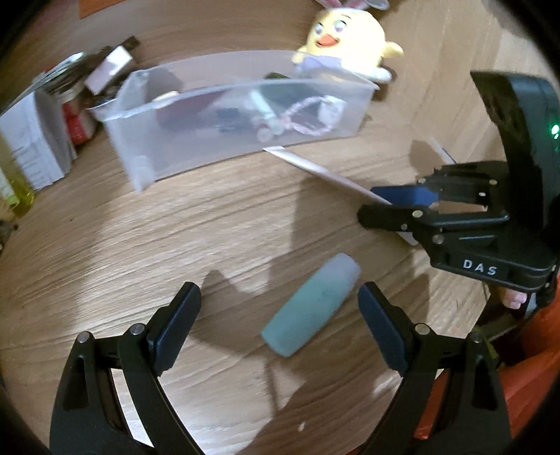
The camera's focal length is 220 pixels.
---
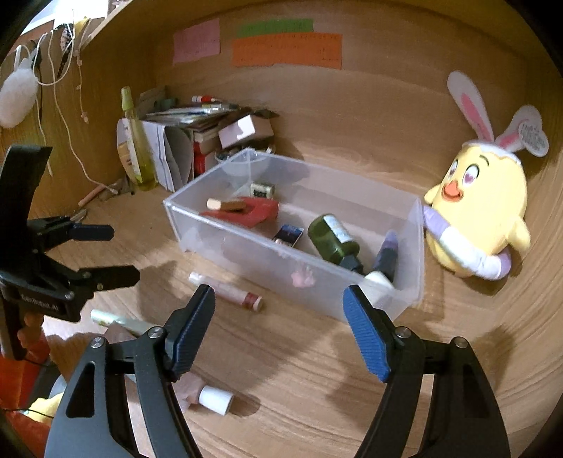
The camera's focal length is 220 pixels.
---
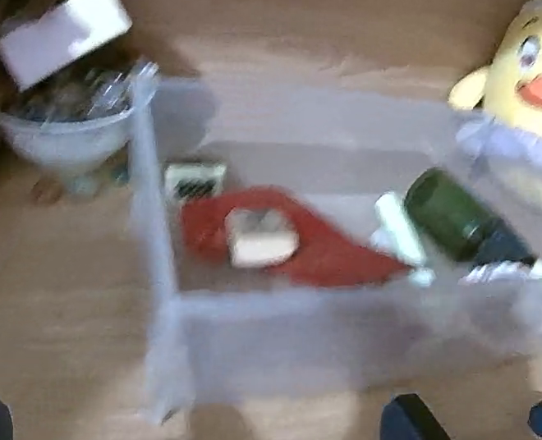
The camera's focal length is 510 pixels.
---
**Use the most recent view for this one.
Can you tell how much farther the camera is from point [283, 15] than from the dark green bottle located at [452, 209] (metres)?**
0.063m

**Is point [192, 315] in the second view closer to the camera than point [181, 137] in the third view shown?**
yep

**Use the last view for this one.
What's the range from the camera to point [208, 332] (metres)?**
0.158m

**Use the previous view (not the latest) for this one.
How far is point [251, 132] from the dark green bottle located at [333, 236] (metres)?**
0.218m

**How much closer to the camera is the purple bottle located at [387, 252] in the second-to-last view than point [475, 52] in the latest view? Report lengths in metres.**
0.202m

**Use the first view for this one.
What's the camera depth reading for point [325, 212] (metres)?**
0.166m

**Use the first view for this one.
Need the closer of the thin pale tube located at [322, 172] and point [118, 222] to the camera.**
point [118, 222]

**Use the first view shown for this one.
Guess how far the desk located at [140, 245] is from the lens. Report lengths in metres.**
0.134m

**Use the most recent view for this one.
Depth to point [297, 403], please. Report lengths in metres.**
0.215m

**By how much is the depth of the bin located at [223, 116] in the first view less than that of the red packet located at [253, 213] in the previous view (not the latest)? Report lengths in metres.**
0.093m

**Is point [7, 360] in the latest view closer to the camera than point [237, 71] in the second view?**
yep

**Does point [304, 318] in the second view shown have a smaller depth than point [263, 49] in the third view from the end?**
yep

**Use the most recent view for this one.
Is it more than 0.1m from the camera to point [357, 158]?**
yep

